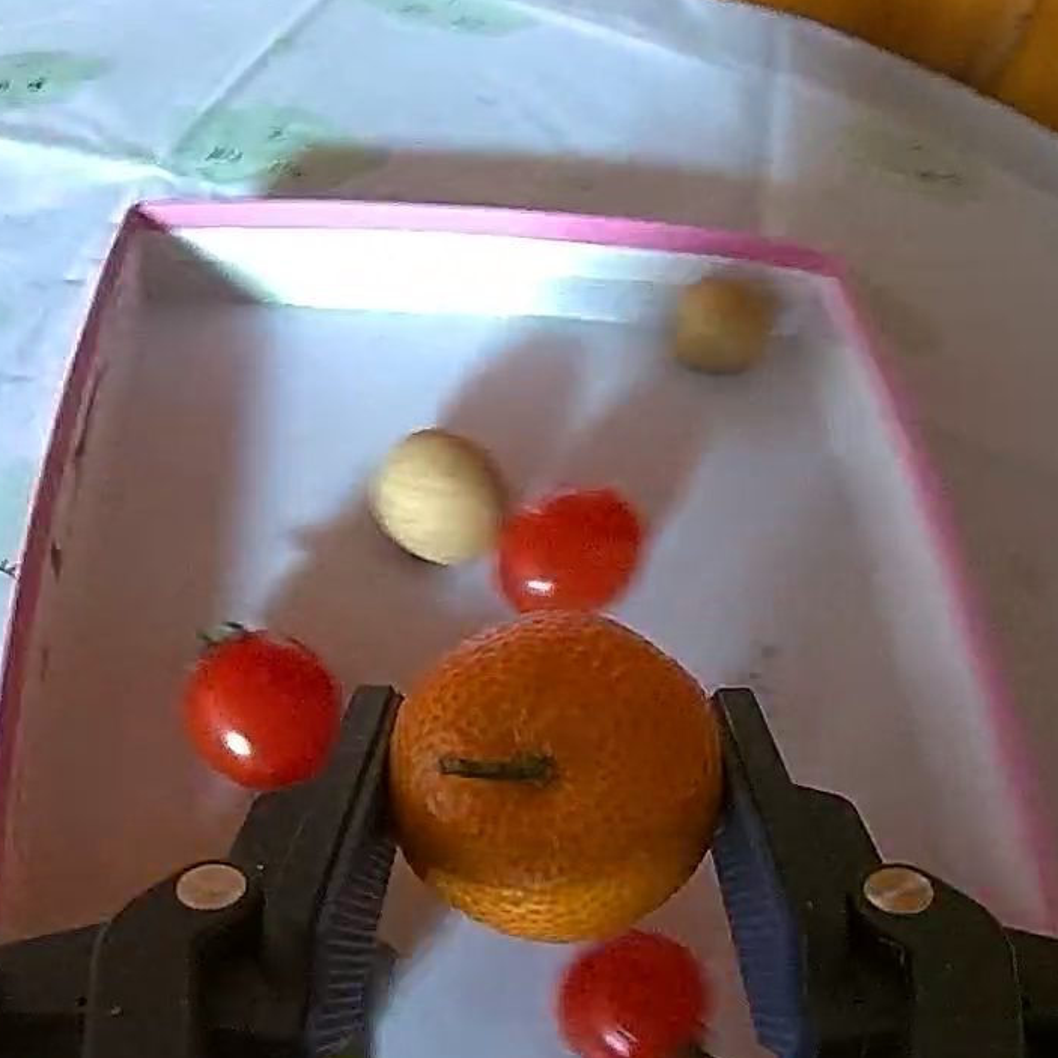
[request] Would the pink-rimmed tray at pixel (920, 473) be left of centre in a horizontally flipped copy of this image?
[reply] yes
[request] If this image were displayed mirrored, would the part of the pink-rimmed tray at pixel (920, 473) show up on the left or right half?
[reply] left
